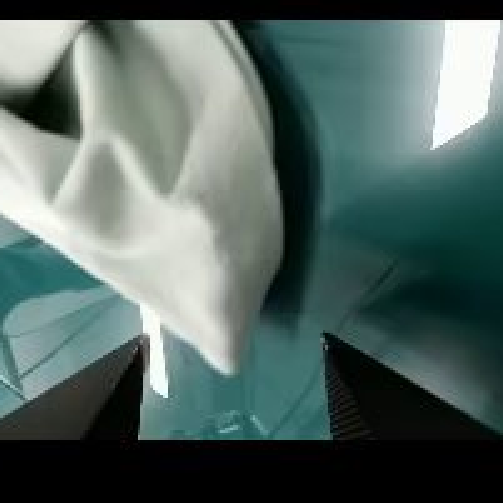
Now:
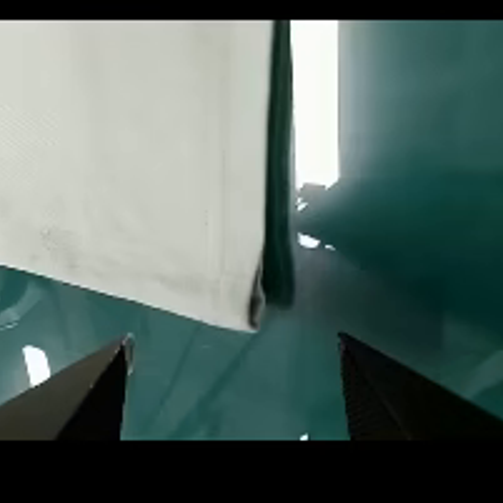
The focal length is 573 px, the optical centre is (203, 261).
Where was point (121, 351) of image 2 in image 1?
on the gripper
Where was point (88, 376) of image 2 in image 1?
on the gripper
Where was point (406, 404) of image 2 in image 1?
on the gripper
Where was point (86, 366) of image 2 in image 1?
on the gripper
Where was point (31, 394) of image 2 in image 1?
on the gripper
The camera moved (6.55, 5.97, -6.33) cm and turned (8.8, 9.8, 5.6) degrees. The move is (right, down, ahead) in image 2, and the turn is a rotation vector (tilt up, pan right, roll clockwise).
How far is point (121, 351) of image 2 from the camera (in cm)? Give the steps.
In image 1: it moves with the camera, so can't triangulate
Depth ≈ 15.7 cm
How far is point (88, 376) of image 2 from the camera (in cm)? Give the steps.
In image 1: it moves with the camera, so can't triangulate
Depth ≈ 13.8 cm
